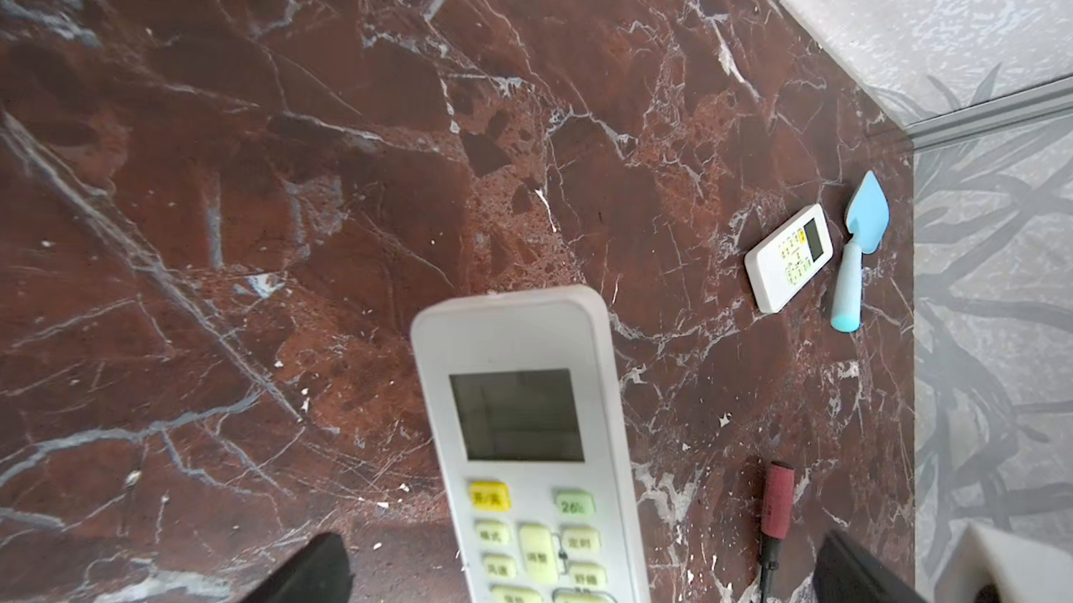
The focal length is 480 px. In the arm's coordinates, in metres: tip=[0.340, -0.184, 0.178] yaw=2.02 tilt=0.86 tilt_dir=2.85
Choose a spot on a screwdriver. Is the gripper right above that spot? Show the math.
Screwdriver: at (778, 495)
Where the gripper would land: (462, 502)
Offset right in the picture ≈ 0.329 m
Offset up in the picture ≈ -0.074 m
Picture right, in the arm's axes = (cos(yaw), sin(yaw)) = (cos(2.02), sin(2.02)) = (-0.434, 0.901)
Picture up, in the arm's axes = (-sin(yaw), cos(yaw)) = (-0.901, -0.434)
Move = offset right × picture right + offset up × picture up = 0.329 × (-0.434, 0.901) + (-0.074) × (-0.901, -0.434) = (-0.076, 0.329) m
Goal = tip + move = (0.340, -0.184) + (-0.076, 0.329) = (0.264, 0.145) m
Distance to move = √((-0.076)² + 0.329²) = 0.338 m
Lined up (within 0.02 m)? 0.338 ≥ 0.02, so no
